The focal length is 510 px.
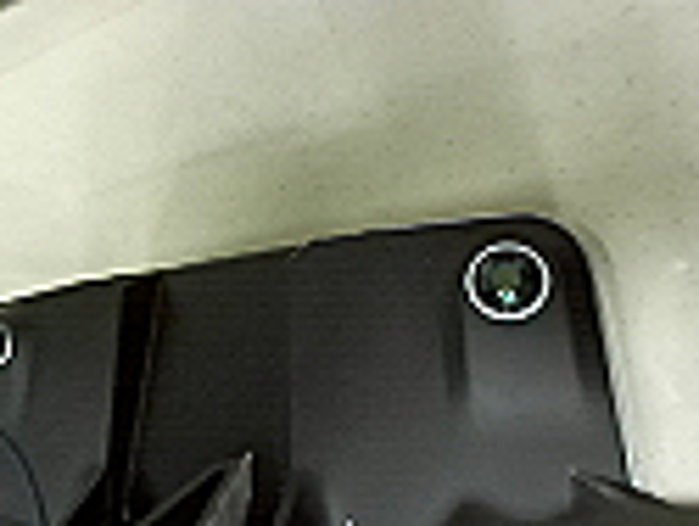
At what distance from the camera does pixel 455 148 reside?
0.672 meters

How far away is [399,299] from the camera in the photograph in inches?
14.85

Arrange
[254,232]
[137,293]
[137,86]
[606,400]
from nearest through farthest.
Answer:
1. [606,400]
2. [137,293]
3. [254,232]
4. [137,86]

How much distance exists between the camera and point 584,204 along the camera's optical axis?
600 millimetres

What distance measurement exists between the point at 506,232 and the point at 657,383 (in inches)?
12.79

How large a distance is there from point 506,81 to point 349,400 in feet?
1.589

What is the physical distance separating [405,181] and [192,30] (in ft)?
1.594

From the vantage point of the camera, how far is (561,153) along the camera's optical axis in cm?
62.0

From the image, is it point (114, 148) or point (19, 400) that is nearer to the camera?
point (19, 400)

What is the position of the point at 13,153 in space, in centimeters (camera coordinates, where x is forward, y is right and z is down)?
(100.0, -68.2, -22.3)

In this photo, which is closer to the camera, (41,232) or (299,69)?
(299,69)

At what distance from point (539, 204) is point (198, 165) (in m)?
0.526

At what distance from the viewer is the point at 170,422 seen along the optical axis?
1.556 feet

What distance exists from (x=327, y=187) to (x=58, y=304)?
378 mm

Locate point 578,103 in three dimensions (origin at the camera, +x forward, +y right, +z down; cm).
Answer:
(62.2, 27.6, -19.3)

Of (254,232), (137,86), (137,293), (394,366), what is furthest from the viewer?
(137,86)

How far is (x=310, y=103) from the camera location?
2.500 feet

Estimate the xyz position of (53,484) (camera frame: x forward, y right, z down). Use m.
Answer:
(0.468, -0.281, 0.210)

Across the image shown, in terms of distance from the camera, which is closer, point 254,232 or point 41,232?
point 254,232

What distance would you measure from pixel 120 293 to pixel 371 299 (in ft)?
0.888

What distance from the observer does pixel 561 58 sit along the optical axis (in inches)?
25.07

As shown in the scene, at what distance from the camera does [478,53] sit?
2.226ft

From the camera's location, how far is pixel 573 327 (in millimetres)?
333
